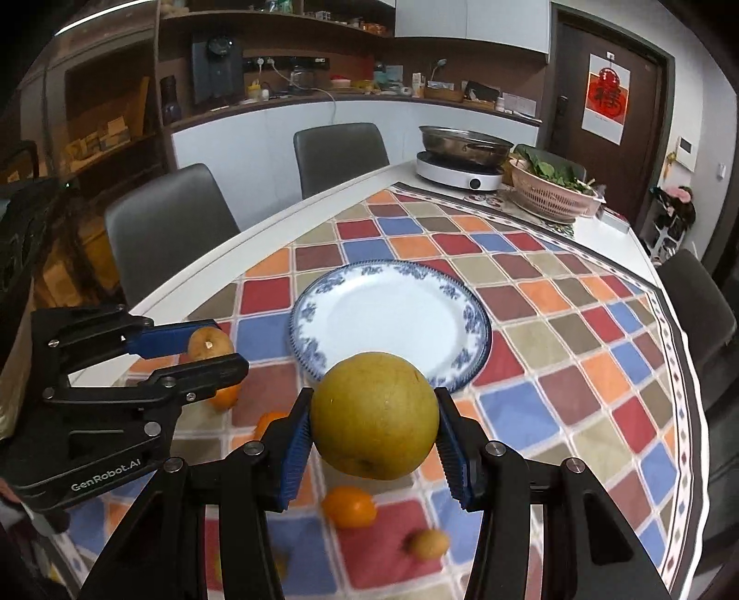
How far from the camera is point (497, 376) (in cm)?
26.5

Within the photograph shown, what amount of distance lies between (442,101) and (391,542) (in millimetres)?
2066

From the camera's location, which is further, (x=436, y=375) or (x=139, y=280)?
(x=139, y=280)

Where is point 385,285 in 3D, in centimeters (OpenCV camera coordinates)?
(1.5, -4.0, 35.8)

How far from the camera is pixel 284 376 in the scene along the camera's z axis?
0.863 feet

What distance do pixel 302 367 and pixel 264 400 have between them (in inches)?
1.98

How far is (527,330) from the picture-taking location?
312 millimetres

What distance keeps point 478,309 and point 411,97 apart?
1871 mm

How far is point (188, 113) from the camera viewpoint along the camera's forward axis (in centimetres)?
80.2

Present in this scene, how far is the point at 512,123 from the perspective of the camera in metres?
1.286

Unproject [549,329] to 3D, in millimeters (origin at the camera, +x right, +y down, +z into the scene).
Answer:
(224, 15, 313)

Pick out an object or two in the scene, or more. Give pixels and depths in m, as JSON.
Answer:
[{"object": "big yellow pear", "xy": [374, 415], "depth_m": 0.086}, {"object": "small tan fruit", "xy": [427, 544], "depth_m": 0.142}]

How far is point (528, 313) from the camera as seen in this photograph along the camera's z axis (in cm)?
33.3

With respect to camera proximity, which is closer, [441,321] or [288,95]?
[441,321]

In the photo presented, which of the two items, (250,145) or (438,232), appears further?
(250,145)

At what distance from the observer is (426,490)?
0.617 feet

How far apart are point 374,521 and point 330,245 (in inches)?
15.06

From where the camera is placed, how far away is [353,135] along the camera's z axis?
822mm
